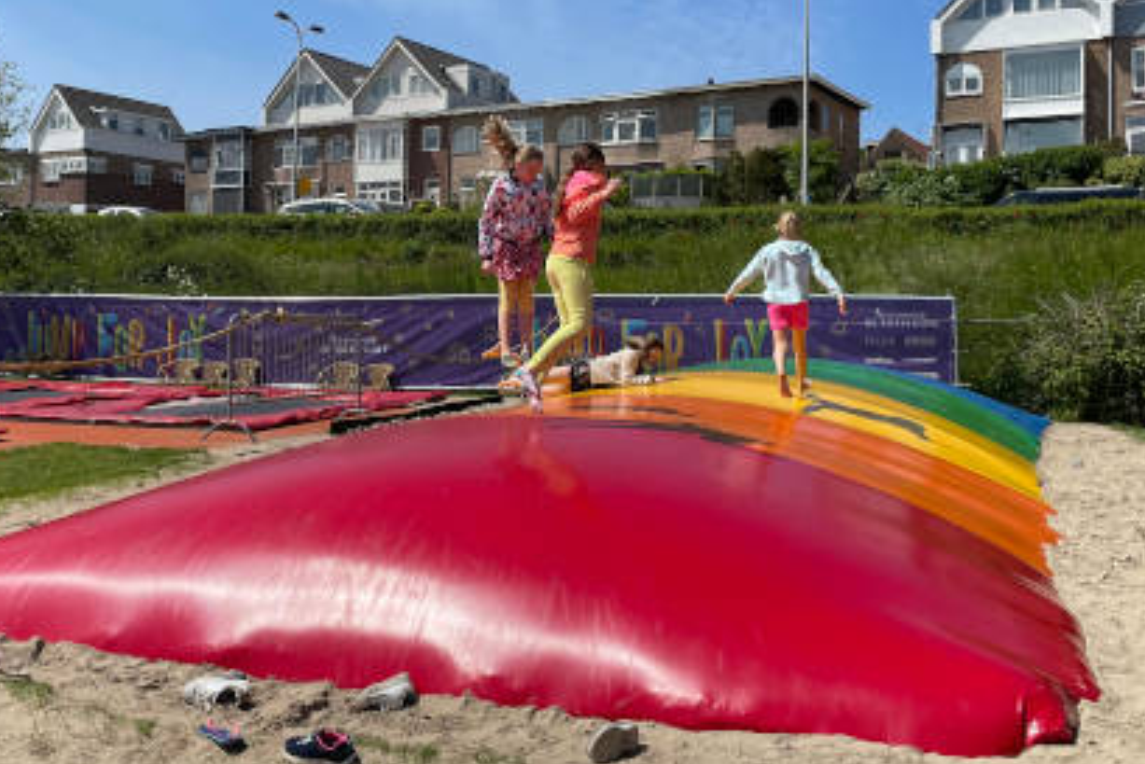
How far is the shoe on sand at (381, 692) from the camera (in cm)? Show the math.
Edges: (353, 708), (416, 687)
True span across the view ≈ 23.4 cm
Span in the image = √((416 − 353)² + (708 − 687)²) = 66 px
Focal length ≈ 1040 px
Depth = focal length × true span ÷ span in the image = 1040 × 23.4 ÷ 66 = 368.7 cm
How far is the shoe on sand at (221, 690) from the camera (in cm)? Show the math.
Edges: (182, 690), (252, 690)
True span across the view ≈ 25.1 cm
Span in the image = 252 − 182 = 70 px
Depth = focal length × true span ÷ span in the image = 1040 × 25.1 ÷ 70 = 372.9 cm
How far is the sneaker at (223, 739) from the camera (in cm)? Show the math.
Edges: (199, 727), (246, 749)
True span across the view ≈ 17.1 cm
Span in the image = √((246 − 199)² + (749 − 727)²) = 52 px
Depth = focal length × true span ÷ span in the image = 1040 × 17.1 ÷ 52 = 342.0 cm
